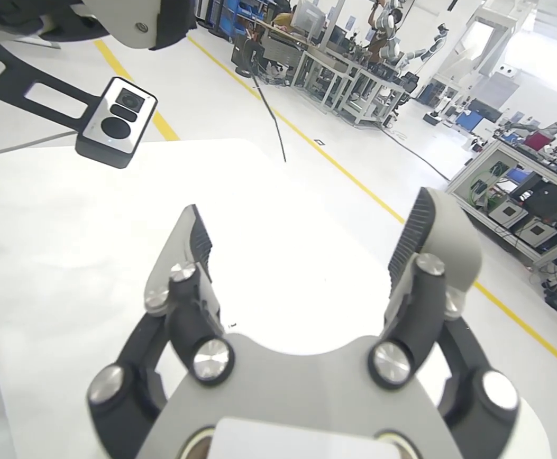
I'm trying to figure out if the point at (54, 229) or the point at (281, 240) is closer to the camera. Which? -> point at (54, 229)
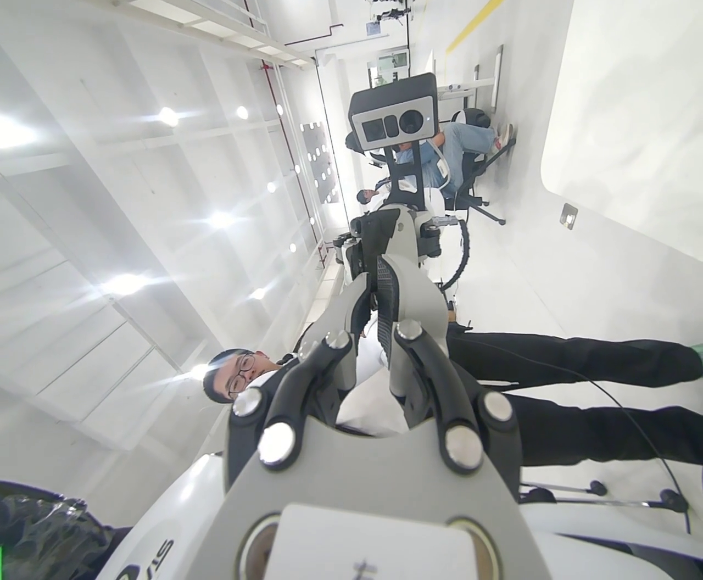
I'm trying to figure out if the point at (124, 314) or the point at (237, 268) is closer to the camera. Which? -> point at (124, 314)
